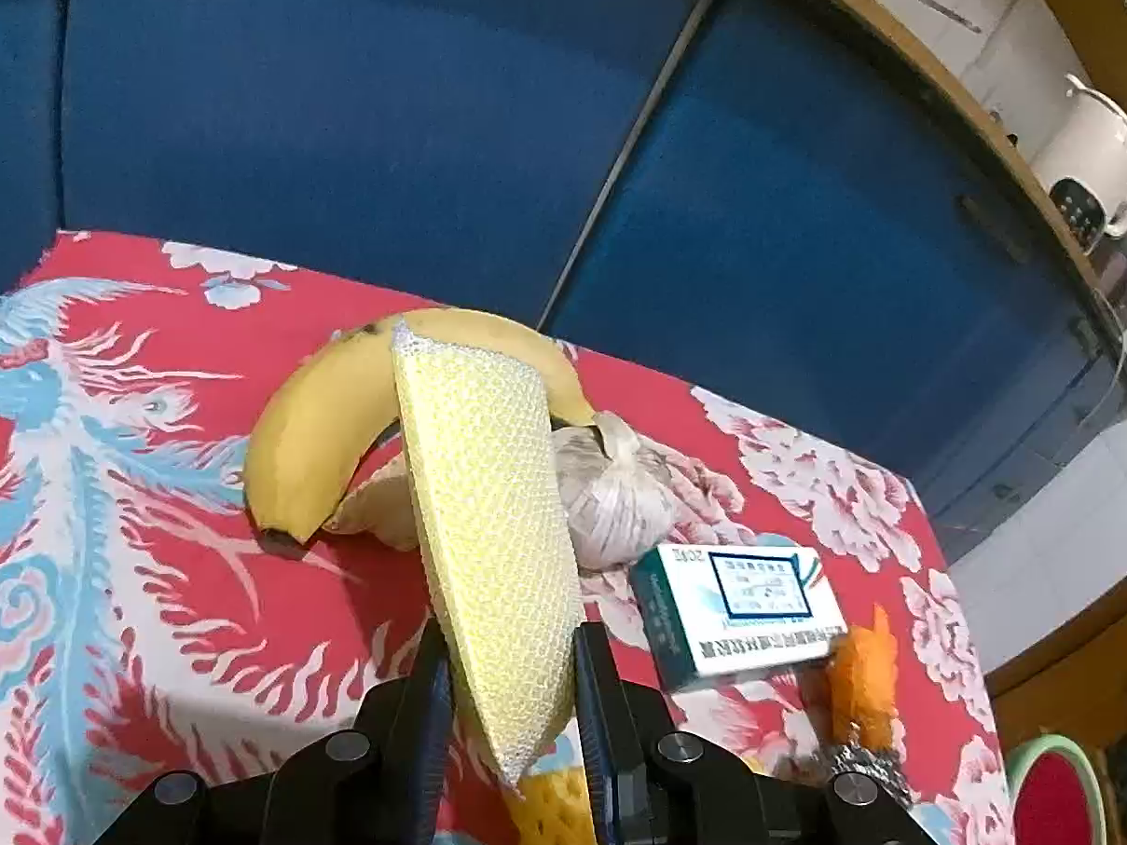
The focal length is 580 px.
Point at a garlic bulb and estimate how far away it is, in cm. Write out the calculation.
Pixel: (618, 500)
Edges: (595, 414), (634, 560)
Size in pixels = √((634 − 595)² + (560 − 414)²) = 151 px
Physical size ≈ 5.3 cm
Depth = focal length × physical size ÷ size in pixels = 580 × 5.3 ÷ 151 = 20.4 cm
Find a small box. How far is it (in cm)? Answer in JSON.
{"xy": [727, 614], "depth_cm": 18.8}
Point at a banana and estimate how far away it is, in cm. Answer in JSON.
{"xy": [318, 425], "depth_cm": 16.5}
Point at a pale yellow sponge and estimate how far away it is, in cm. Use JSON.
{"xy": [478, 445], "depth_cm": 10.6}
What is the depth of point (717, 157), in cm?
33.3
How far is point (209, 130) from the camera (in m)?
0.265
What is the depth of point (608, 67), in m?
0.278
